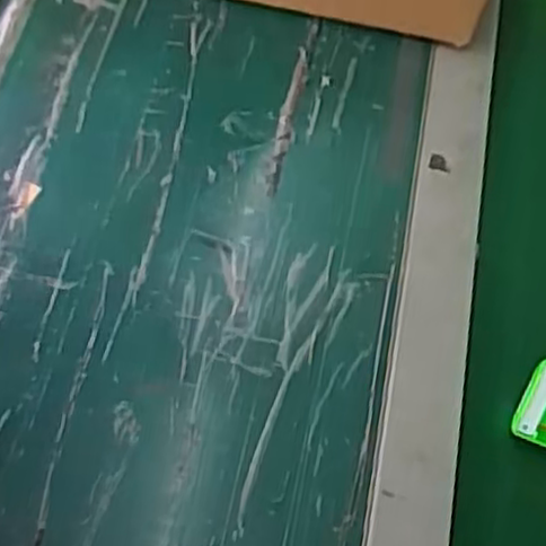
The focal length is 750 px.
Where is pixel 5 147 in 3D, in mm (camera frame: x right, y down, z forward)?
(-168, -76, 477)

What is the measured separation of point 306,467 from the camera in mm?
373

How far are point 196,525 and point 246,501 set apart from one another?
0.028 m

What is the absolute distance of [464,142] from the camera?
50.1 cm

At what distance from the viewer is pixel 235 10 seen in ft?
1.852

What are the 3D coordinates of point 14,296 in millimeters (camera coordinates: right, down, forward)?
(-147, 13, 419)

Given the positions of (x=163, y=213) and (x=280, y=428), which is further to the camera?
(x=163, y=213)

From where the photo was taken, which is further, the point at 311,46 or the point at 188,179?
the point at 311,46

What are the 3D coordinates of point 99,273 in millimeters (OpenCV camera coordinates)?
(-100, 1, 430)

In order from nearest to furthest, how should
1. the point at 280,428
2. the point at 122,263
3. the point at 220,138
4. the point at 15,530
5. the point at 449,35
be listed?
the point at 15,530 → the point at 280,428 → the point at 122,263 → the point at 220,138 → the point at 449,35

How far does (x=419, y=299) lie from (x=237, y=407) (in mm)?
128

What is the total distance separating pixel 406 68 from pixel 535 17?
0.167 m

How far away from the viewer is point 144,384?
39.3 cm

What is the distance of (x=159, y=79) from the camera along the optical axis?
520mm

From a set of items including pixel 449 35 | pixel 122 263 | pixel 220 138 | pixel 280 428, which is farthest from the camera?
pixel 449 35

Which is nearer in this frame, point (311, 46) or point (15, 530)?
point (15, 530)

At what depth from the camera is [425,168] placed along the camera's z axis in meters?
0.493

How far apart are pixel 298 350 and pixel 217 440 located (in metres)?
0.069

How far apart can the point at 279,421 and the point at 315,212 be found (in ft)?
0.452

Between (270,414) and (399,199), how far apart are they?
16.4 cm

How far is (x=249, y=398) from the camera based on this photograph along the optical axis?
1.288ft

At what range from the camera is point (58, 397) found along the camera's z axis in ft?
1.263

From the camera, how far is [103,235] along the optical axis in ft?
1.464
